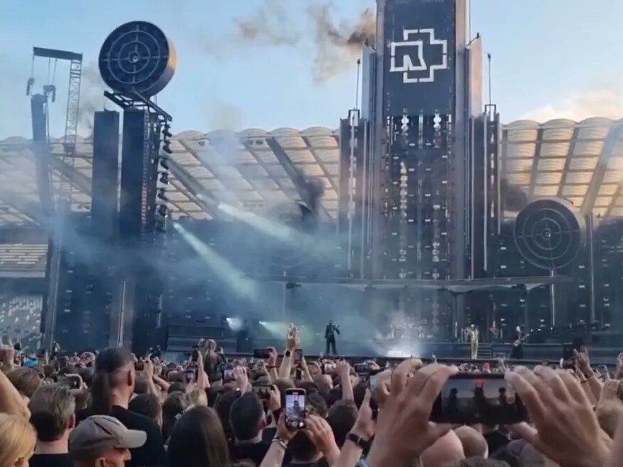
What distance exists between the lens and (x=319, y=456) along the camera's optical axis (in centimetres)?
366

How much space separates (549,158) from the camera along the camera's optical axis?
42.8m

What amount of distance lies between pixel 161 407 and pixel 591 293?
32.2 metres

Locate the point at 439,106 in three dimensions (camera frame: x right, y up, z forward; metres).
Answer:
(6.20, 6.13, 35.78)

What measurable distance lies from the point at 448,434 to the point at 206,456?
1289 mm

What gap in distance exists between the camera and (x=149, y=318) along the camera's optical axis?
25788mm

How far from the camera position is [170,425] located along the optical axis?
5.12m

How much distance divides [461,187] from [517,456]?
3237 centimetres

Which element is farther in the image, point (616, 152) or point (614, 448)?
point (616, 152)

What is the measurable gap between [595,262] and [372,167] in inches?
458

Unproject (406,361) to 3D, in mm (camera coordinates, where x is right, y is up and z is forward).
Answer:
(252, -338, 1970)

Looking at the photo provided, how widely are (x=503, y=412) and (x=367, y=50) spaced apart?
3785 cm

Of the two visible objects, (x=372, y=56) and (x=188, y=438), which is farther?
(x=372, y=56)

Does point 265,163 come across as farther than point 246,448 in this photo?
Yes

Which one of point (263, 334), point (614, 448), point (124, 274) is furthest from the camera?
point (263, 334)

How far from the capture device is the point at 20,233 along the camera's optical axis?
56.8 meters

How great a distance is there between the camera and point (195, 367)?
878cm

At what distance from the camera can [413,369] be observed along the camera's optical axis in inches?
83.4

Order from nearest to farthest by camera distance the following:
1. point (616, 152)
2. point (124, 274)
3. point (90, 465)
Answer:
point (90, 465) → point (124, 274) → point (616, 152)

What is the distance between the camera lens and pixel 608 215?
5355cm

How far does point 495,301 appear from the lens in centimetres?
3492

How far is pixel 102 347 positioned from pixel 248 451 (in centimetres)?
2558

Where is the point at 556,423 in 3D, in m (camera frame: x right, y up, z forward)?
(0.55, -0.42, 1.65)
